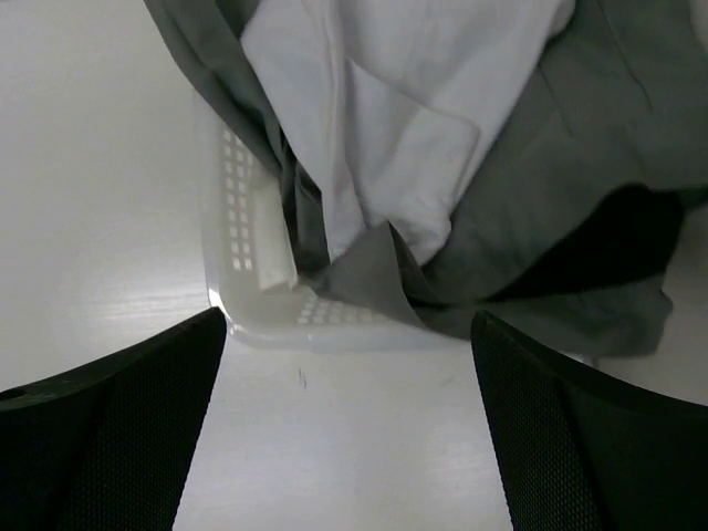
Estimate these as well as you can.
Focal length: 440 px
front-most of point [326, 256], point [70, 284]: Point [326, 256]
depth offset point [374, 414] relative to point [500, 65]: 0.098 m
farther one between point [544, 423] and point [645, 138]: Point [645, 138]
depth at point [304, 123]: 0.267 m
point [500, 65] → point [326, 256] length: 0.164 m
